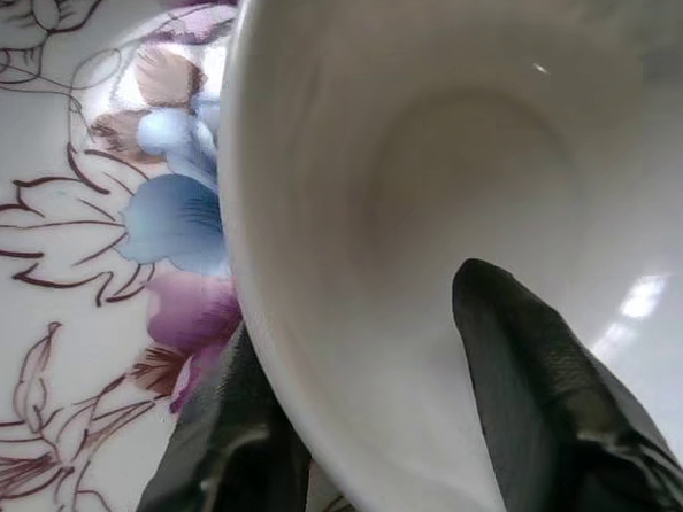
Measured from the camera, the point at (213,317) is 10.9 centimetres away.
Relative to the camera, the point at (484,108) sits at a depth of 11.8 centimetres.
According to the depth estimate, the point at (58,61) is 12.3 centimetres from the camera.
